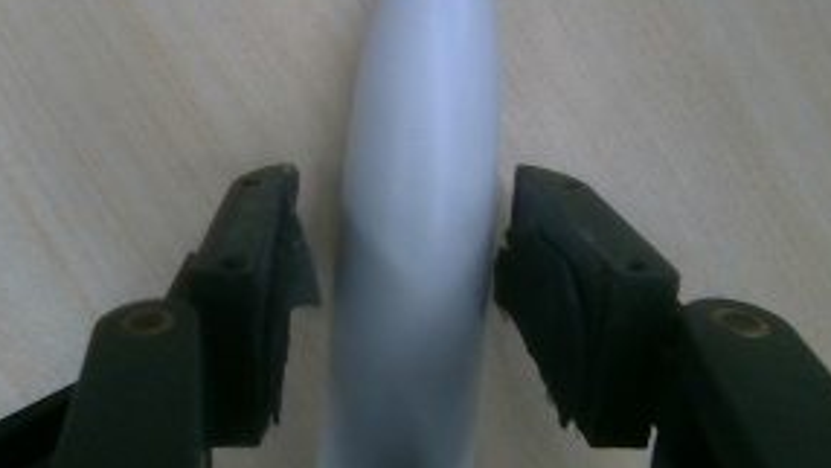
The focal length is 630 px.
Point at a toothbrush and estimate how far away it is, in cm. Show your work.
Location: (419, 184)
Opposite edges: (347, 166), (495, 179)
Apparent size = √((495 - 347)² + (179 - 166)²) = 149 px
Actual size ≈ 2.1 cm
Depth = focal length × actual size / apparent size = 630 × 2.1 / 149 = 8.9 cm
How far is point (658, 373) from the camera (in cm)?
7.0
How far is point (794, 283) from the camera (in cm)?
12.1
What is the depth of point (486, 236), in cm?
9.0
